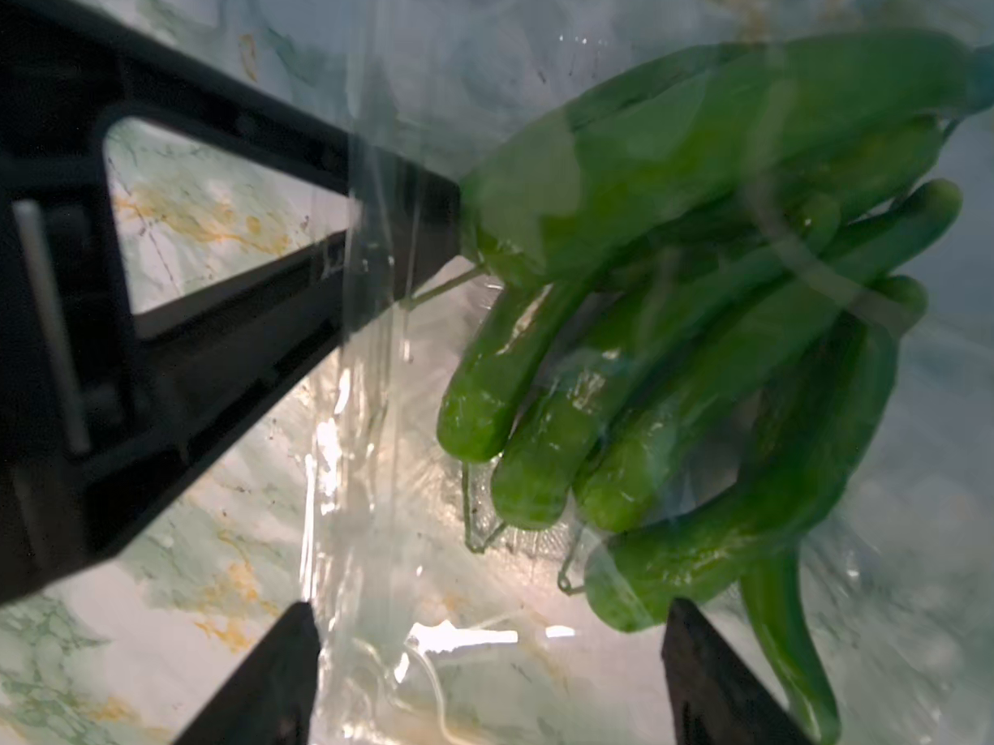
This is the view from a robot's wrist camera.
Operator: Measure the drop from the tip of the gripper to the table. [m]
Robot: I'd estimate 0.062 meters.
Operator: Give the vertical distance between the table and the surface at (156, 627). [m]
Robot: Its height is 0.000 meters.
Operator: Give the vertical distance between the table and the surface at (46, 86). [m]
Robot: It's 0.097 meters up.
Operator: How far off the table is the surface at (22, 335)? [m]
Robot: Its height is 0.100 meters.
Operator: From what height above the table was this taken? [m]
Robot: It's 0.145 meters up.
